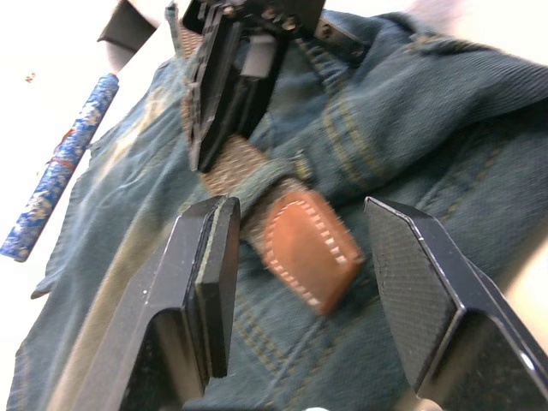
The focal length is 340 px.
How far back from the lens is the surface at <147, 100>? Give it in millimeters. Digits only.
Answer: 453
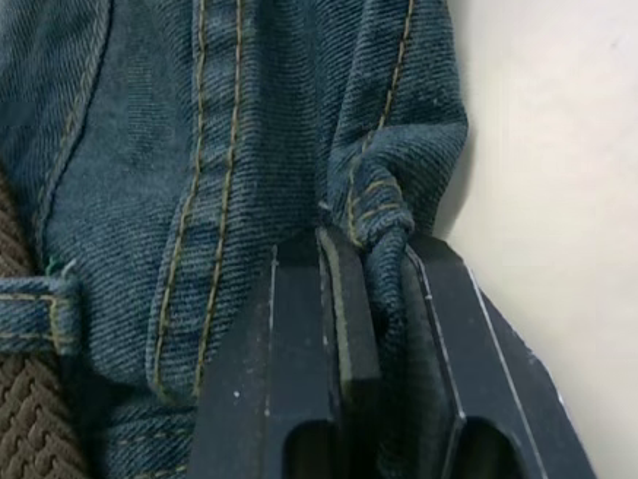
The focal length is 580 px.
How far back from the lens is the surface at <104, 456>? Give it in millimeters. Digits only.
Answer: 88
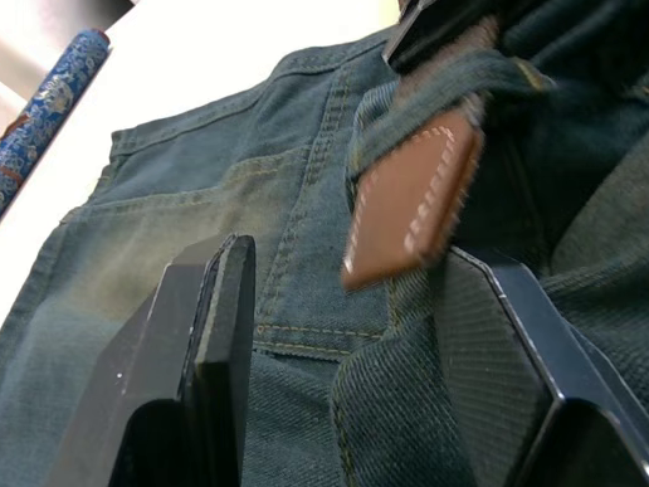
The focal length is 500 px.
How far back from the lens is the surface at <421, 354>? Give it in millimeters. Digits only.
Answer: 92
